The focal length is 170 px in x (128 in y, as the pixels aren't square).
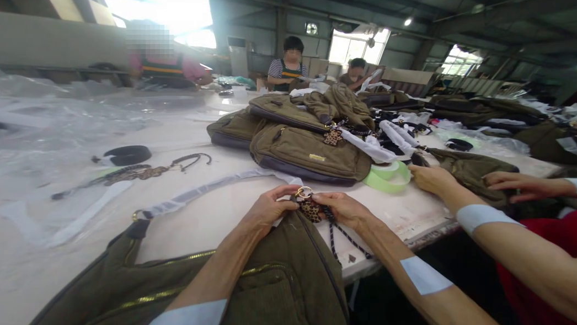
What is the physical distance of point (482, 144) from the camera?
2.362 feet

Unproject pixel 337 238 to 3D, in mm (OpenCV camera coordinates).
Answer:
(95, 187, 338)

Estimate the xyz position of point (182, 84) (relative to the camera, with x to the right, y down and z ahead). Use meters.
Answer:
(-0.812, -0.797, 1.345)

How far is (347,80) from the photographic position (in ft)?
6.17

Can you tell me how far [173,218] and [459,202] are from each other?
0.61 m

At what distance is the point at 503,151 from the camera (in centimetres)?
63.9

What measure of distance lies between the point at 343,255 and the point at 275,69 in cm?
196.4

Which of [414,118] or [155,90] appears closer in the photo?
[414,118]

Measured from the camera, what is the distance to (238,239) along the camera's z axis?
0.27m

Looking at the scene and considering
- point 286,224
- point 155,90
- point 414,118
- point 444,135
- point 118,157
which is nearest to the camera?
point 286,224

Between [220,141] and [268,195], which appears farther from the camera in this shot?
[220,141]

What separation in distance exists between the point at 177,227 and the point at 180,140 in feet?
1.44

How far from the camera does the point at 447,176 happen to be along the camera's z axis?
0.39m

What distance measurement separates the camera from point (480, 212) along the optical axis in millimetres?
295

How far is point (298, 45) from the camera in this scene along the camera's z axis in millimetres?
1473

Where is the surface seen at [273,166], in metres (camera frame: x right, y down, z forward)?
(-0.035, 0.012, 0.432)

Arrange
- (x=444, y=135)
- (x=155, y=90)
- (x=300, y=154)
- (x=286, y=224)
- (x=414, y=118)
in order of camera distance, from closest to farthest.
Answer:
(x=286, y=224)
(x=300, y=154)
(x=444, y=135)
(x=414, y=118)
(x=155, y=90)

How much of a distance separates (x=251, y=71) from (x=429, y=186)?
760.5 cm

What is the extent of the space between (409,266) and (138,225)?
1.383 ft

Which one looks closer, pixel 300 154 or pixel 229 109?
pixel 300 154

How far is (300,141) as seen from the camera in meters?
0.44

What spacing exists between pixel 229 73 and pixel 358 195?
7.52 metres

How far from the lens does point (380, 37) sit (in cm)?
544.1
